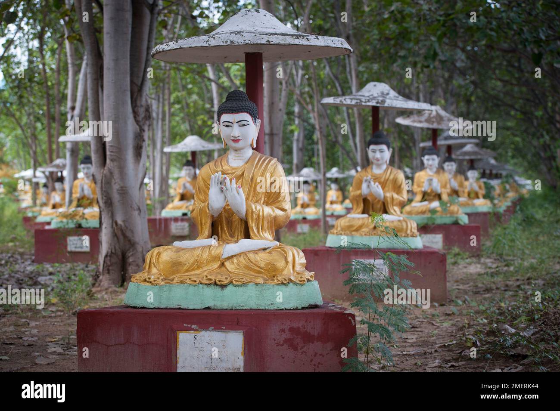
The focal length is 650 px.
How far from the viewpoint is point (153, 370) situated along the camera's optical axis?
186 inches

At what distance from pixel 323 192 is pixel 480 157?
752 cm

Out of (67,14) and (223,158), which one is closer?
(223,158)

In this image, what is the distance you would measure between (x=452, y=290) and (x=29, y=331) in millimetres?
5562

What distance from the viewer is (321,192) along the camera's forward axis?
14867mm

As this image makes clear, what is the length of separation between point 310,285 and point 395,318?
672mm

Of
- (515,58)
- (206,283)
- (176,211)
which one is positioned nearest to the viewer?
(206,283)

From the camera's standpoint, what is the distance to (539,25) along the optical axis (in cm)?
1063

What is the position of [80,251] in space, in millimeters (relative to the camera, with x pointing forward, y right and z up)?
(11906, -3660, -839)

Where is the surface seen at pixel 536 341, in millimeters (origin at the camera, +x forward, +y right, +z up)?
(5520, 2181, -1159)

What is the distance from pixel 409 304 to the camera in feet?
26.2

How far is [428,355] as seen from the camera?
5.75 meters

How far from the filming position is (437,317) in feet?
24.4

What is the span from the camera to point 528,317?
6203mm

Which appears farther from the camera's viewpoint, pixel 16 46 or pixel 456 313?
pixel 16 46

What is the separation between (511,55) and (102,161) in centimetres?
1457

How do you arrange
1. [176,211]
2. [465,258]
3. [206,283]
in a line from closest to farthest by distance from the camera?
[206,283] < [465,258] < [176,211]

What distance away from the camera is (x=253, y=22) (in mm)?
5281

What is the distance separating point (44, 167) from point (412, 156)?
12.2m

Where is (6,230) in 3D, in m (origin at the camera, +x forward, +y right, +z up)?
(17.56, -7.41, -0.69)

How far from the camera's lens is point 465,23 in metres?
10.4

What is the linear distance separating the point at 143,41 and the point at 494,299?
560 cm
